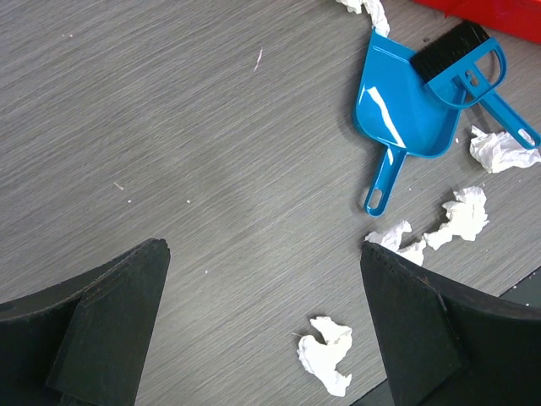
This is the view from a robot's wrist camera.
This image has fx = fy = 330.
Q1. If the dustpan were shoved to the right across the picture, would it head toward the middle or the edge?
A1. the edge

Q2. Would a rule saying the gripper must be to the right of the dustpan, in the camera's view, be satisfied?
A2. no

